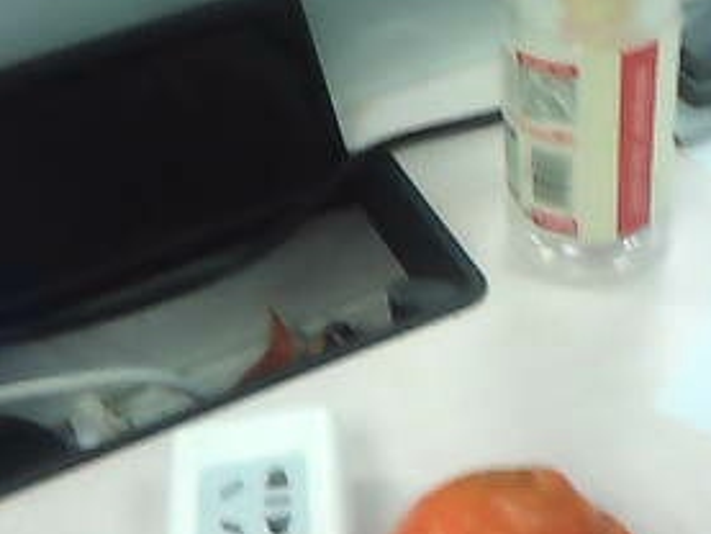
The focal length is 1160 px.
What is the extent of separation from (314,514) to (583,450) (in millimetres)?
102

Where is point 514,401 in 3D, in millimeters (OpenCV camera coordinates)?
(57, 48, 416)

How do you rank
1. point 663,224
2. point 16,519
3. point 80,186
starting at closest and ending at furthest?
point 16,519 < point 663,224 < point 80,186

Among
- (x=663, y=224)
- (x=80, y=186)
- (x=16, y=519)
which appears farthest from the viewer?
(x=80, y=186)

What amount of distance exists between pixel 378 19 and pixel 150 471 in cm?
23.8

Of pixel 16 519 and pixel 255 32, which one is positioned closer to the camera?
pixel 16 519

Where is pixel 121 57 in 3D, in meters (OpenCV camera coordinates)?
(-0.095, -0.085, 0.479)

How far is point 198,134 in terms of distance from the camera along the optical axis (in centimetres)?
49.7

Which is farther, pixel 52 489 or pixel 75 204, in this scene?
pixel 75 204

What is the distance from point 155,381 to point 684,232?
216 millimetres

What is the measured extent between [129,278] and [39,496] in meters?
0.111

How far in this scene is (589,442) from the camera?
398mm

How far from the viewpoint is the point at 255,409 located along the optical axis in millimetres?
430

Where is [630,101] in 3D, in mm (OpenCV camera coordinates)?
(93, -56, 392)

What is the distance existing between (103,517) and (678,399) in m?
0.204

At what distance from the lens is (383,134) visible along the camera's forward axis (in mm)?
540

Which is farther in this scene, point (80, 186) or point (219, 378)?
point (80, 186)

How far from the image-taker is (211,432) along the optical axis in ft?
1.241

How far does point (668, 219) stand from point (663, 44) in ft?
0.303

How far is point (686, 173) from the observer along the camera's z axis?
0.490 metres

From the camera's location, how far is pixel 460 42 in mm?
563

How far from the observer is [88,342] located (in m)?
0.474

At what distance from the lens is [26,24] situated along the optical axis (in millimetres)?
472
